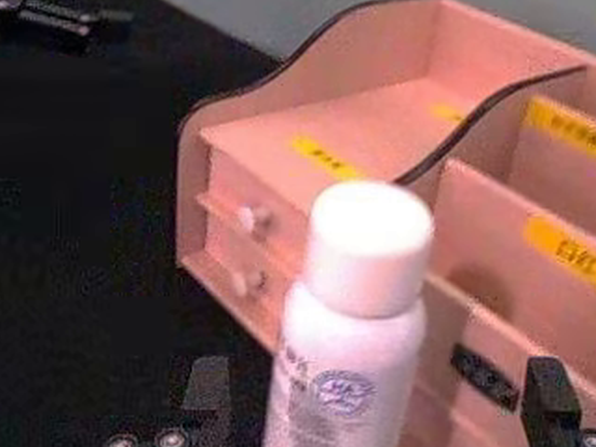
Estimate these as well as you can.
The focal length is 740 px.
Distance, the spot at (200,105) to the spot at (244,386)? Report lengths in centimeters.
13.8
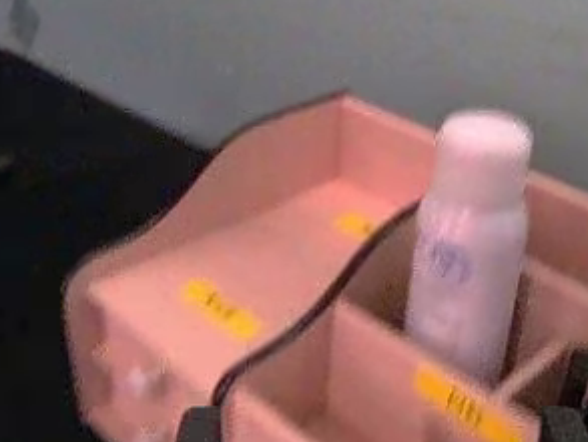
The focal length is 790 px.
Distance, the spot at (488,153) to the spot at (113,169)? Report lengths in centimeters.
44.6
